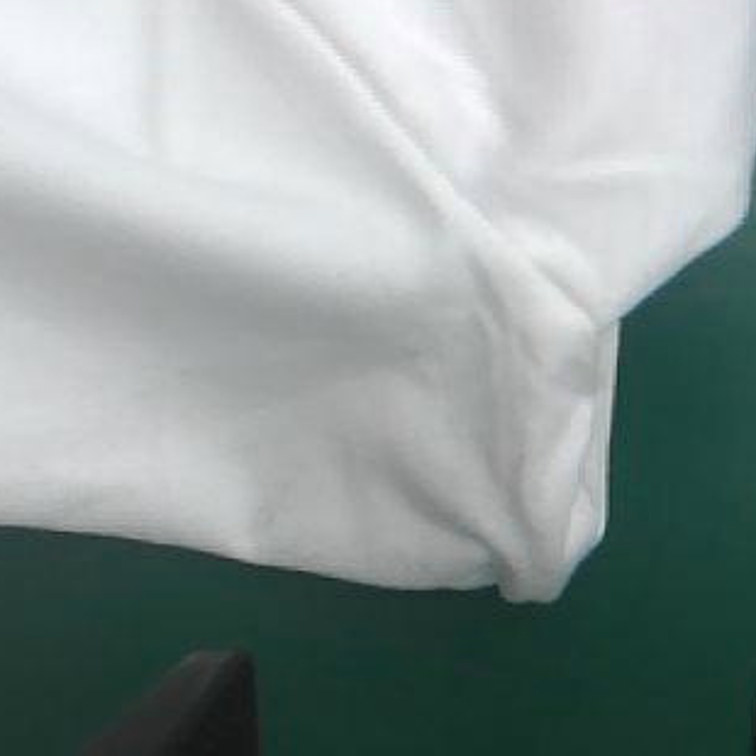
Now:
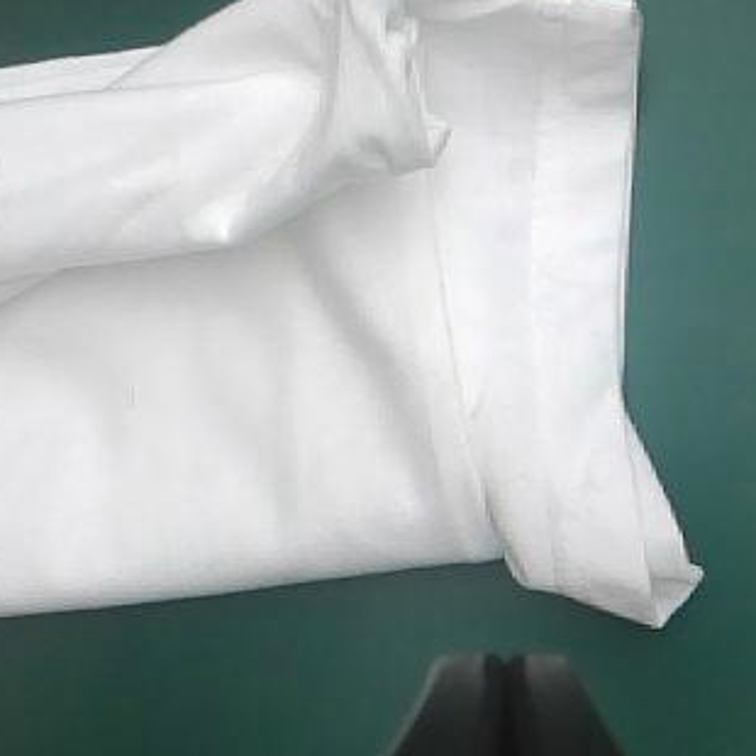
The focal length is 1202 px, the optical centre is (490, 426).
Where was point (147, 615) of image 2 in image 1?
out of view
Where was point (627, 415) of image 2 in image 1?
out of view
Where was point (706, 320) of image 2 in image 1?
out of view
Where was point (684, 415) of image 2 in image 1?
out of view
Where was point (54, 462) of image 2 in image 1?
out of view
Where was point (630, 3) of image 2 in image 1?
out of view
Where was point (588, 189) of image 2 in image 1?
out of view
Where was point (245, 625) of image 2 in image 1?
out of view
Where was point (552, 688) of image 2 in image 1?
on the gripper
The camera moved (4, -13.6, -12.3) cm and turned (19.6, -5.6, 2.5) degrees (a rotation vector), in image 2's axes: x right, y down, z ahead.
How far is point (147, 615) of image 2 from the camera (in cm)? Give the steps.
Same point in image 1: out of view, so can't triangulate
Depth ~ 32.3 cm
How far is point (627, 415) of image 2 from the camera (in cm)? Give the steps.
Same point in image 1: out of view, so can't triangulate
Depth ~ 30.7 cm
